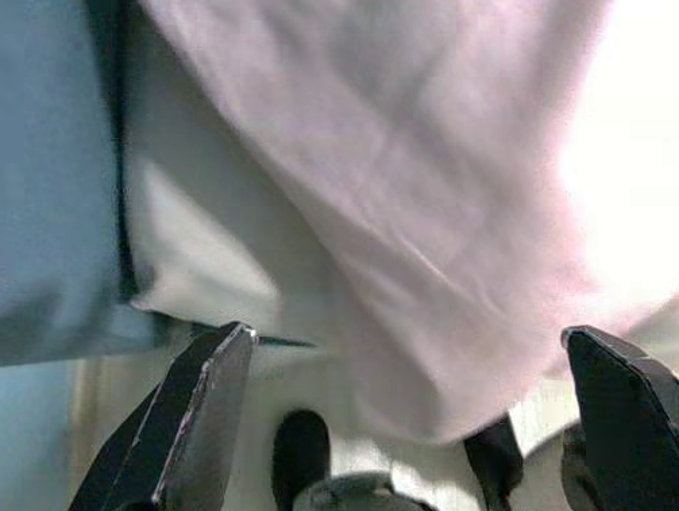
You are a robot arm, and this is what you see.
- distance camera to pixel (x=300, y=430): 616 mm
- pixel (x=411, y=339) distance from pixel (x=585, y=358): 96 mm
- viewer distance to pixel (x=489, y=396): 199 mm
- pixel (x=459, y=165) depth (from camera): 146 mm
